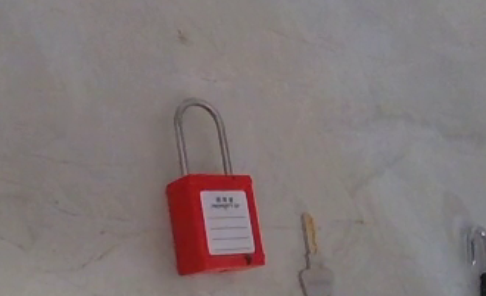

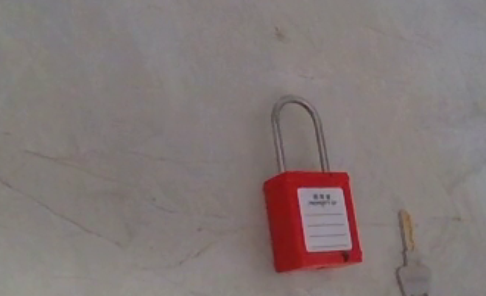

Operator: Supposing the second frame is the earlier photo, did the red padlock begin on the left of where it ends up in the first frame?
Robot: No.
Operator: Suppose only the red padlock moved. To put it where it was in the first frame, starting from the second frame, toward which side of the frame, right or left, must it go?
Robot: Left.
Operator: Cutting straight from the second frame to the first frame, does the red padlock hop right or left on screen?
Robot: Left.
